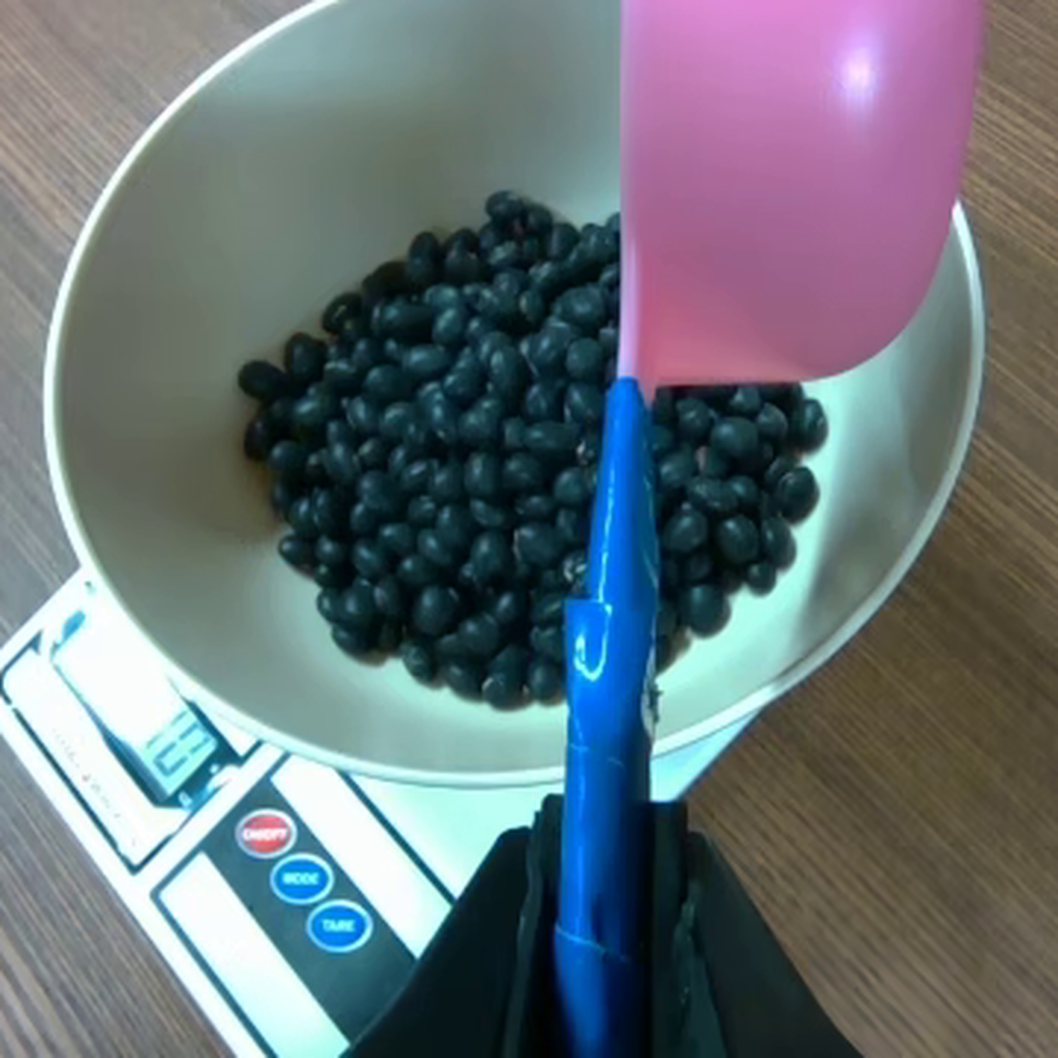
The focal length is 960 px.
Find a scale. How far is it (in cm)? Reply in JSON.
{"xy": [283, 865], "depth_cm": 22.4}
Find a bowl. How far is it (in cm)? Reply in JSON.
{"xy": [395, 104], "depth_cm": 21.7}
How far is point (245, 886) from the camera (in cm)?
22.5
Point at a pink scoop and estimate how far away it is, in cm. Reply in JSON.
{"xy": [792, 98], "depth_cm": 10.0}
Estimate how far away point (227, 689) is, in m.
0.160
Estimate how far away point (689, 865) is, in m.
0.082
